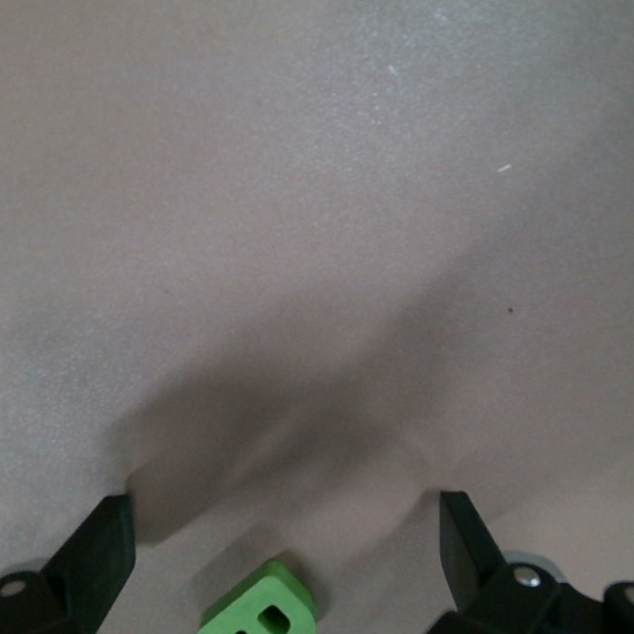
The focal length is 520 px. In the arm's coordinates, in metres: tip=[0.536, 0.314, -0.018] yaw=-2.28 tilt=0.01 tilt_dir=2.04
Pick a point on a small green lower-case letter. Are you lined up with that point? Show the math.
Small green lower-case letter: pixel (271, 603)
Going straight down, the gripper lands at: (286, 502)
Offset right in the picture ≈ -0.004 m
Offset up in the picture ≈ -0.020 m
Picture right, in the arm's axes = (cos(yaw), sin(yaw)) = (cos(-2.28), sin(-2.28)) = (-0.651, -0.759)
Picture up, in the arm's axes = (-sin(yaw), cos(yaw)) = (0.759, -0.651)
Move = offset right × picture right + offset up × picture up = -0.004 × (-0.651, -0.759) + (-0.020) × (0.759, -0.651) = (-0.013, 0.016) m
New position = tip + move = (0.536, 0.314) + (-0.013, 0.016) = (0.523, 0.330) m
Length of the move = √((-0.013)² + 0.016²) = 0.021 m
Lined up (within 0.02 m)? 0.021 ≥ 0.02, so no
